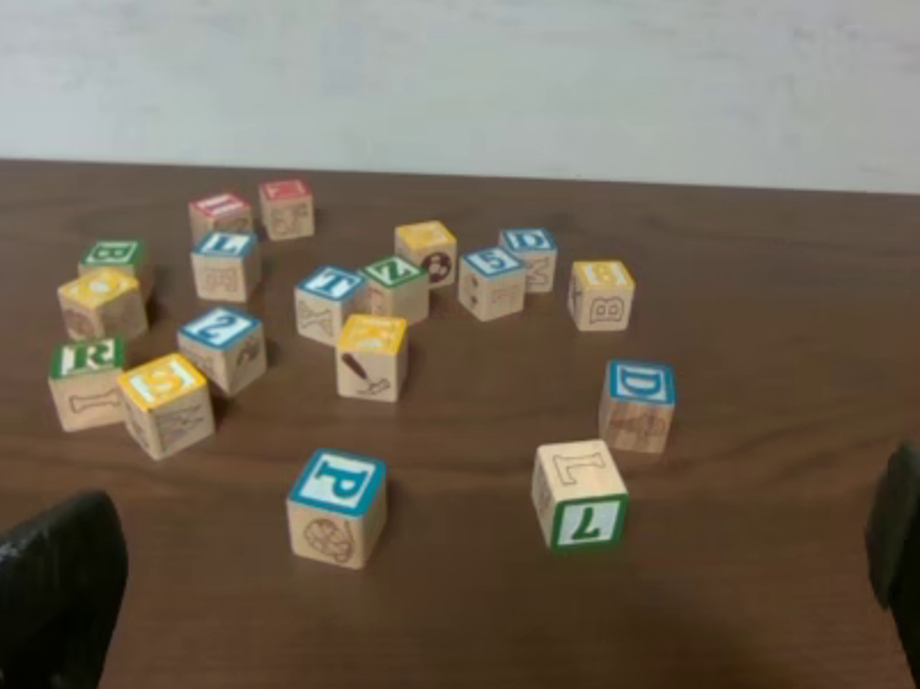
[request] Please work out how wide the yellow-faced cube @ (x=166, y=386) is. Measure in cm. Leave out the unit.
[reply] 4
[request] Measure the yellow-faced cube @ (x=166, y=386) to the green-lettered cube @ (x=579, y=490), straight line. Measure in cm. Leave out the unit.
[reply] 18
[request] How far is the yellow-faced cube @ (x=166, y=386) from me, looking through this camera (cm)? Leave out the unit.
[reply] 32
